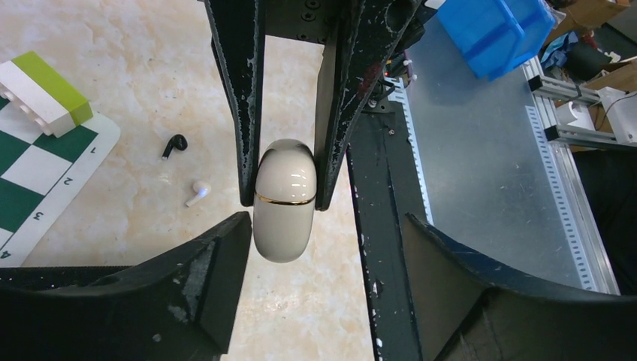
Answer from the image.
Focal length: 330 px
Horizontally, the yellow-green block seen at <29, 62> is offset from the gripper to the left.
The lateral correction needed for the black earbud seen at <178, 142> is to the left.
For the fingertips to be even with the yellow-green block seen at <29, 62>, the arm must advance seven inches.
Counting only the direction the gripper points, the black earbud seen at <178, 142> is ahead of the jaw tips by seven inches.
